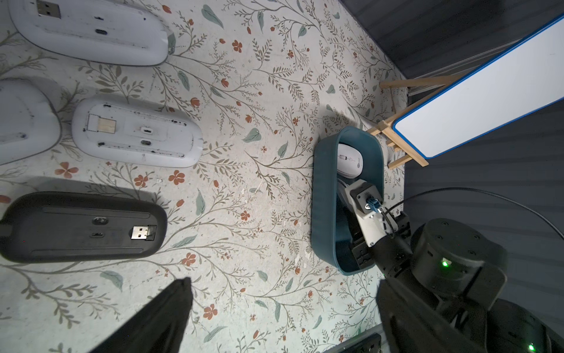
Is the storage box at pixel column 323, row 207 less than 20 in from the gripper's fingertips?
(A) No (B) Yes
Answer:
(B) Yes
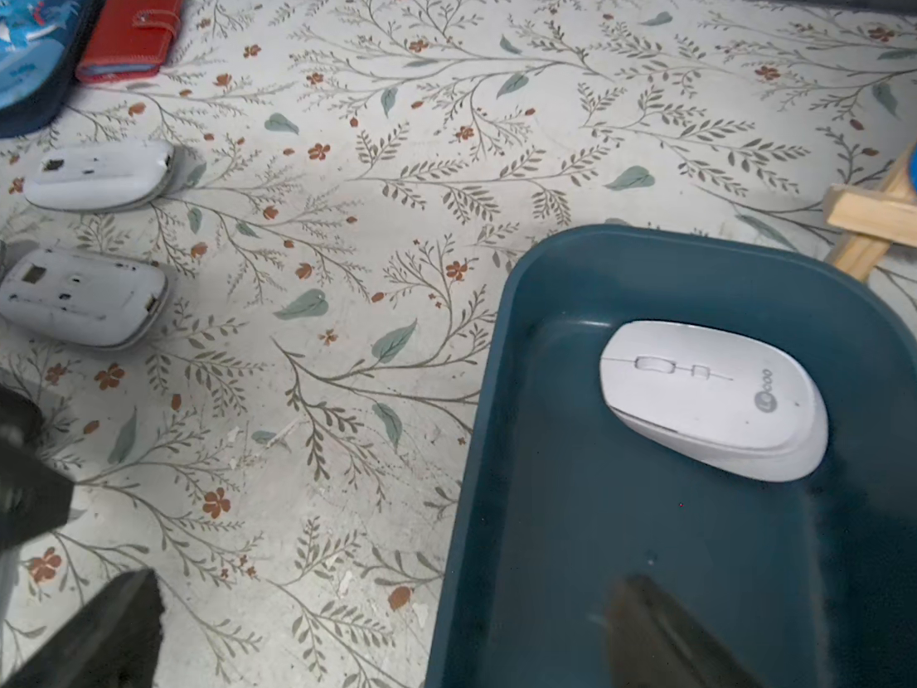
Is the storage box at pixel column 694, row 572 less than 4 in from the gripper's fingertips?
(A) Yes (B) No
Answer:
(B) No
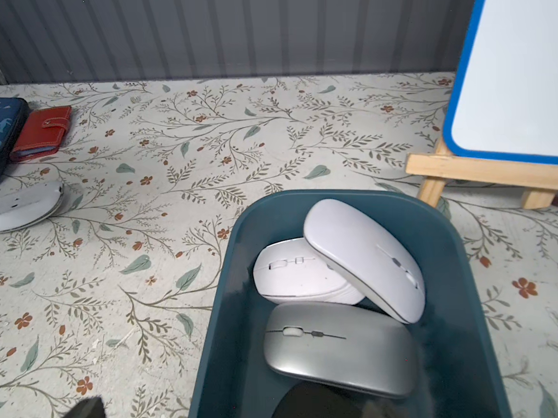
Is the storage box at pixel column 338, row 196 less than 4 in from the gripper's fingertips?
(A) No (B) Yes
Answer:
(A) No
